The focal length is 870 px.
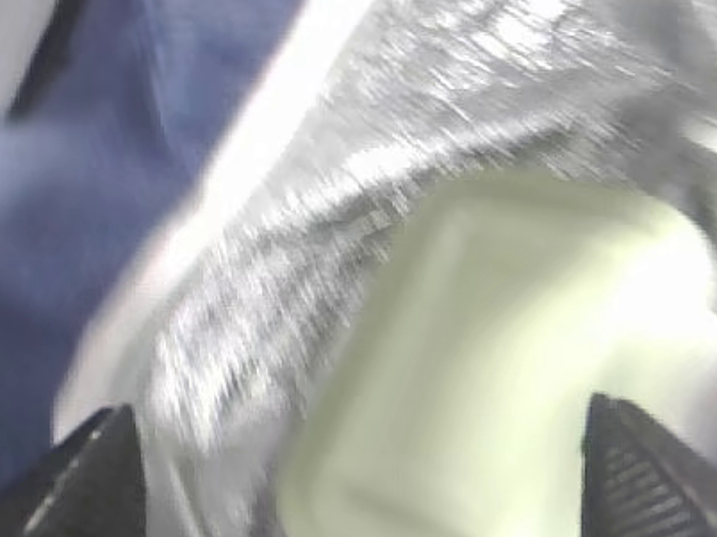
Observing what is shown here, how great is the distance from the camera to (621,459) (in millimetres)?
104

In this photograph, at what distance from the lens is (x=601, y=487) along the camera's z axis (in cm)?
11.1

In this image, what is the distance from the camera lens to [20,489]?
9.3cm

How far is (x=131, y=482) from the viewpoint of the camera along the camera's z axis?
0.114 m
